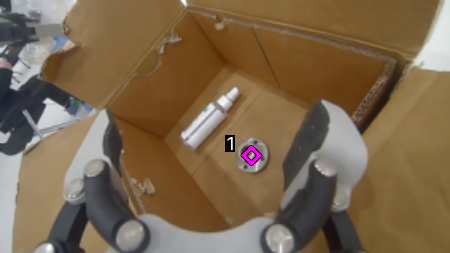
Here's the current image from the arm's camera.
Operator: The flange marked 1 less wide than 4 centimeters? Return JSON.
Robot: {"result": false}
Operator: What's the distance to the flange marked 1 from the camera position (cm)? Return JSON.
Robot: {"result_cm": 29.1}
